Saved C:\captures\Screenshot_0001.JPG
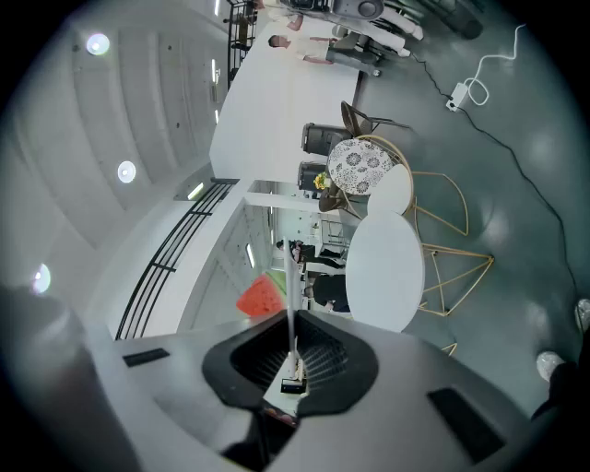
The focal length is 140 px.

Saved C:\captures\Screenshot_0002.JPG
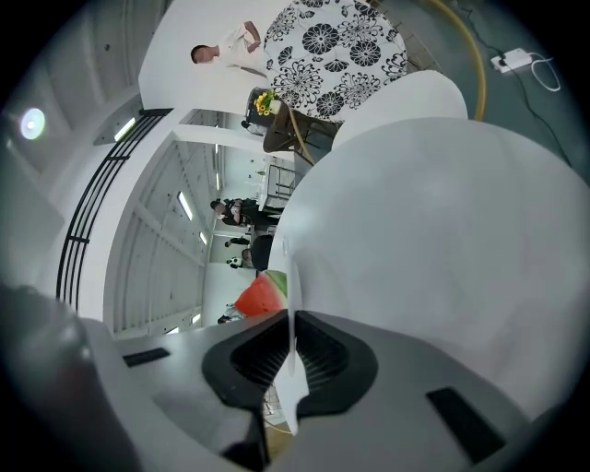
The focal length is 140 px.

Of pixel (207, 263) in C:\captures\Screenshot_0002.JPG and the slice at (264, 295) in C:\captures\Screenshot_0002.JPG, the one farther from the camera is pixel (207, 263) in C:\captures\Screenshot_0002.JPG.
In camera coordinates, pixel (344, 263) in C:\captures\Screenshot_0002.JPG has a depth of 0.12 m.
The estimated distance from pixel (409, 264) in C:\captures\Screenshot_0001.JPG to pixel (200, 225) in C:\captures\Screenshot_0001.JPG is 3.27 m.
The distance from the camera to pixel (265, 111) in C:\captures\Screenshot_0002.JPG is 0.74 m.
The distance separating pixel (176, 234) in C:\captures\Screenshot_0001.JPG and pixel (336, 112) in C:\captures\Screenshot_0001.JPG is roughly 4.05 m.
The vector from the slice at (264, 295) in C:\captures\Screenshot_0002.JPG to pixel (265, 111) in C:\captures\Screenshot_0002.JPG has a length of 1.12 m.
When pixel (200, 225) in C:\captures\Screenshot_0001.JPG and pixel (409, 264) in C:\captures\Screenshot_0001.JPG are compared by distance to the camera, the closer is pixel (409, 264) in C:\captures\Screenshot_0001.JPG.
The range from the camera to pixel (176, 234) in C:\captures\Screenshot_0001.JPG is 2.36 m.
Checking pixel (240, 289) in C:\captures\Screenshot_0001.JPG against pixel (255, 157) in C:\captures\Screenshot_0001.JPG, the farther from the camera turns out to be pixel (240, 289) in C:\captures\Screenshot_0001.JPG.
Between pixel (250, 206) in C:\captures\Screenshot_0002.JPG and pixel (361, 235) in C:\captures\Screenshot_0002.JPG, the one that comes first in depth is pixel (361, 235) in C:\captures\Screenshot_0002.JPG.
